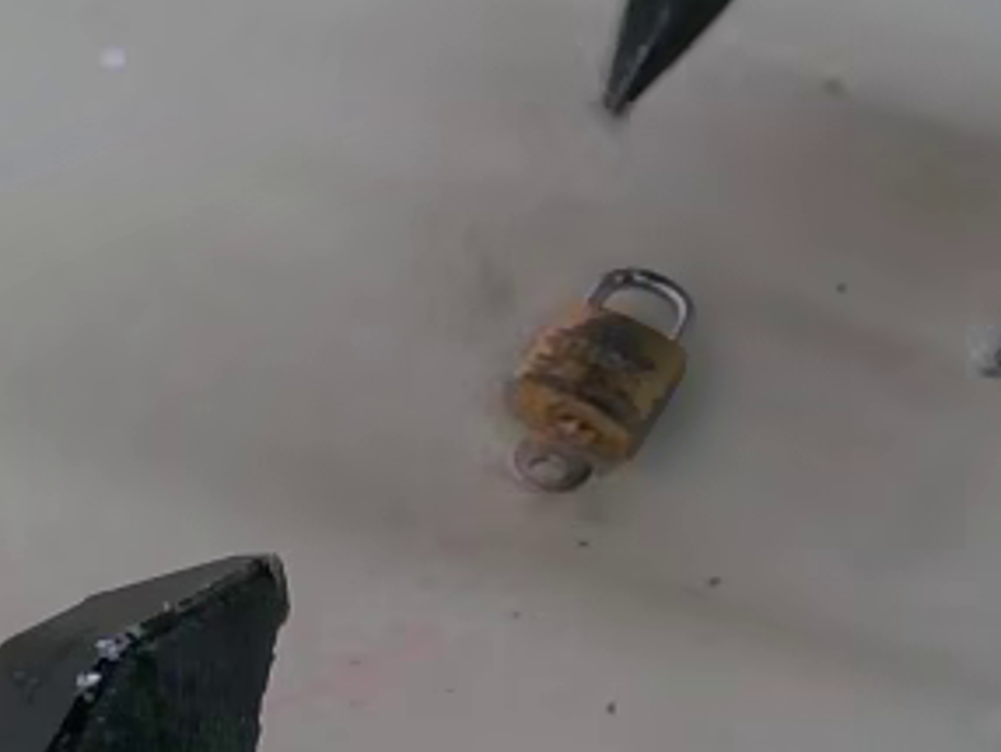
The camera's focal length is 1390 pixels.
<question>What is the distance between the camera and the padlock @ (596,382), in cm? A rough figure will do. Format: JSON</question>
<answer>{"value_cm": 22}</answer>
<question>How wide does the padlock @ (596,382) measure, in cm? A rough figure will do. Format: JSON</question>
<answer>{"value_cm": 2}</answer>
